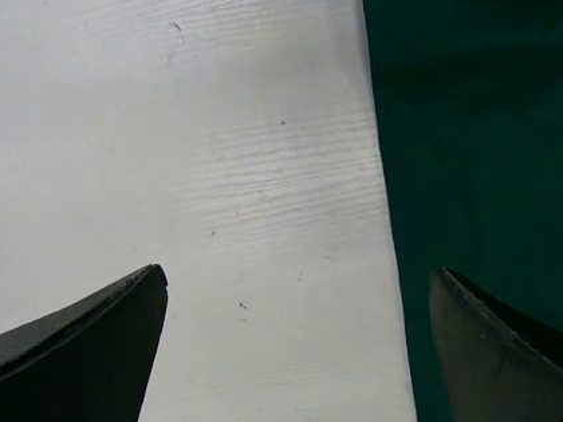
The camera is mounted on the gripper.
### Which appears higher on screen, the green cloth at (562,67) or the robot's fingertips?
the green cloth at (562,67)

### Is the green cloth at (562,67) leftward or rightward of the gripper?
right

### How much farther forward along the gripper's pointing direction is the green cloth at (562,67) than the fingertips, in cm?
13.9

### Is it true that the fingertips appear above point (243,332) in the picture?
yes

